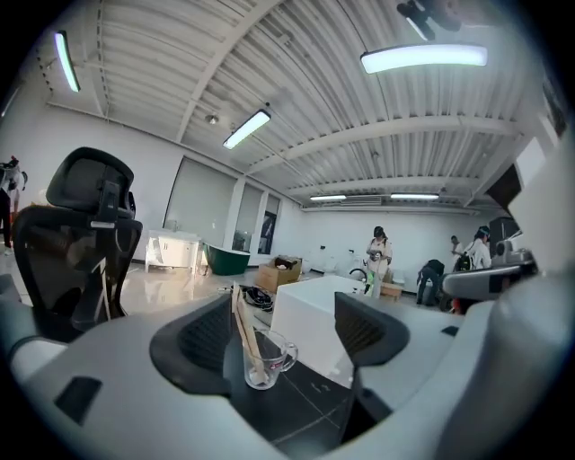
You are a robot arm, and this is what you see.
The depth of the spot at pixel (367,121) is 5 ft.
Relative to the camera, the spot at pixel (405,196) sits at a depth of 9 ft.
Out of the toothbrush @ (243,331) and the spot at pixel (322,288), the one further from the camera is the spot at pixel (322,288).
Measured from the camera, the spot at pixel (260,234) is 15 ft away.
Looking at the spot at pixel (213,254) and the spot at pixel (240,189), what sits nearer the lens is the spot at pixel (213,254).
